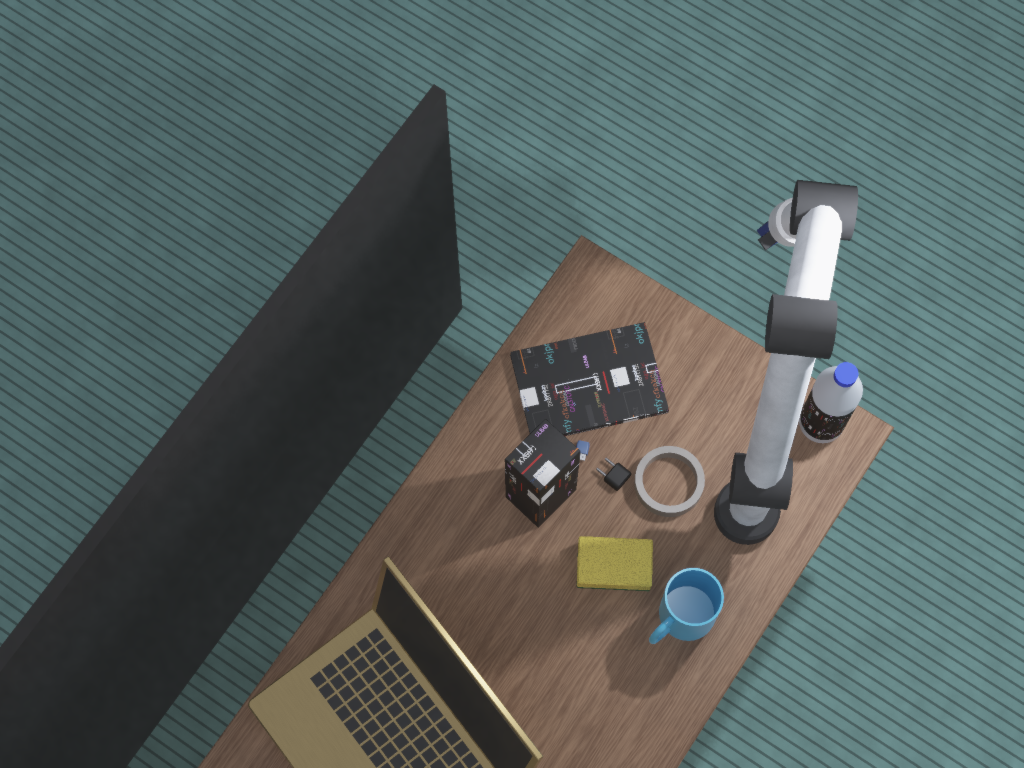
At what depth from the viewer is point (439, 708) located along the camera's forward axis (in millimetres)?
2432

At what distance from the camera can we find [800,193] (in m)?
2.23

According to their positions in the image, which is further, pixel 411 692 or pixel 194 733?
pixel 194 733

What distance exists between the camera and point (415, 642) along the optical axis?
238.8 cm

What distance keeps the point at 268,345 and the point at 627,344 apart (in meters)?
0.51

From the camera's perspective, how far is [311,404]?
9.298 ft

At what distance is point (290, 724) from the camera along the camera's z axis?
7.959 ft

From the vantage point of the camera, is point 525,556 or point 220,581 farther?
point 220,581

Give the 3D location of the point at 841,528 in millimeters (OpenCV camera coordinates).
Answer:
(576, 253, 3204)

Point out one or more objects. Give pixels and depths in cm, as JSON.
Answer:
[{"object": "box", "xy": [541, 473], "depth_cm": 235.4}]

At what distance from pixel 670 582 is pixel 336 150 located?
1.37 metres

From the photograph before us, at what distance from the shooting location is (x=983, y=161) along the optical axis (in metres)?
3.43

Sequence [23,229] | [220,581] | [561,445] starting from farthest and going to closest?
[23,229], [220,581], [561,445]

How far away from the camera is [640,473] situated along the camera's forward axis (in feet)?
8.28

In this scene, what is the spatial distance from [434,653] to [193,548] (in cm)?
53.6

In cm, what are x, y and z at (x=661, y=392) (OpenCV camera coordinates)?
(21.0, 1.2, 257.2)

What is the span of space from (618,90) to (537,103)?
6.16 inches

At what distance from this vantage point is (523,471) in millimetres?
2354
